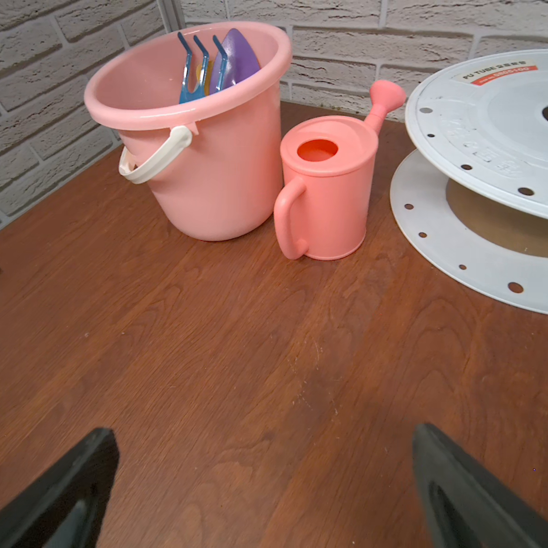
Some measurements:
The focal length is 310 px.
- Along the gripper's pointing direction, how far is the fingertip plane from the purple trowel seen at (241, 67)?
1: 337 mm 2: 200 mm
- 1
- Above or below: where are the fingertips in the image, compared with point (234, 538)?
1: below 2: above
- 2
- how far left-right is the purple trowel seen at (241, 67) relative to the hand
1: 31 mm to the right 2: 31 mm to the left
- 2
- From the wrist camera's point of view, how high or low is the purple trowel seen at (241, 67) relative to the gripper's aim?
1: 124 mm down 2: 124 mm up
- 2
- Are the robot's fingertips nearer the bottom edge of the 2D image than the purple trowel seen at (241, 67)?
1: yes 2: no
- 1
